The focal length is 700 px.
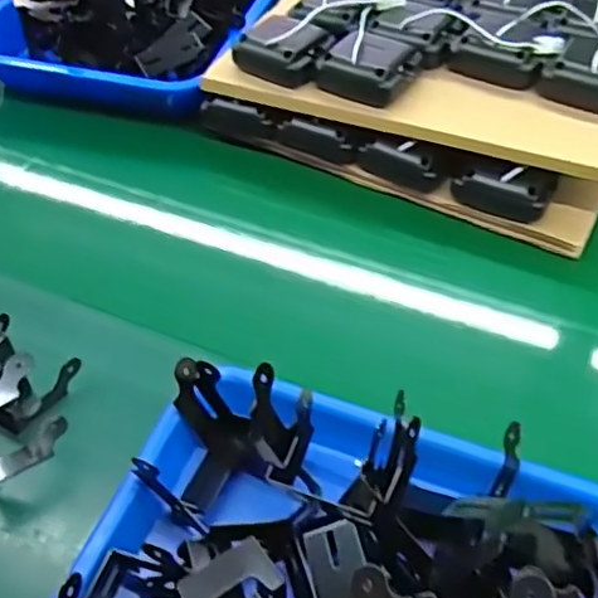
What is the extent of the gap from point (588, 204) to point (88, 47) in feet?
1.564

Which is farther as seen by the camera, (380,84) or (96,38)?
(96,38)

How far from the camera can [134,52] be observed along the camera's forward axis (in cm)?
61.2

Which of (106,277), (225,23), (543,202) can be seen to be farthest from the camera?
(106,277)

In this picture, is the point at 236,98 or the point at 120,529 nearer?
the point at 120,529

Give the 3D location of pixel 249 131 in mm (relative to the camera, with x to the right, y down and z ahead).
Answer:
(-42, -145, 603)

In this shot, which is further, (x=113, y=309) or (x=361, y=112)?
(x=113, y=309)

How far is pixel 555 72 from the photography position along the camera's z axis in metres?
0.534

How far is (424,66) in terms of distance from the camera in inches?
22.48

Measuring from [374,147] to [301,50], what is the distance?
3.87 inches

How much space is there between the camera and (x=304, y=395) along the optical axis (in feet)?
1.237

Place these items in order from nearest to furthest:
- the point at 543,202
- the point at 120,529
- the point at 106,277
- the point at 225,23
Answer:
the point at 120,529 → the point at 543,202 → the point at 225,23 → the point at 106,277

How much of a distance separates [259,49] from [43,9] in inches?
8.99

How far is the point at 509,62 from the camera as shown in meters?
0.551

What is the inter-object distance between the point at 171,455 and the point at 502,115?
14.15 inches

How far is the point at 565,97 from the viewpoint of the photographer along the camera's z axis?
539mm

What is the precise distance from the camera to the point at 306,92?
0.574 metres

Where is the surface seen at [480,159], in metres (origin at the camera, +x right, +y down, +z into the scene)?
(0.135, -0.105, 0.527)

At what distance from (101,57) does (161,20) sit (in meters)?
0.076

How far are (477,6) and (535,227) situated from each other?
210 millimetres

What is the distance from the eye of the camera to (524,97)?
1.831ft

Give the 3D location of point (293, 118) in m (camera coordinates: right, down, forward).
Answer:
(-0.004, -0.148, 0.574)

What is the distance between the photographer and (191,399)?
1.330 feet
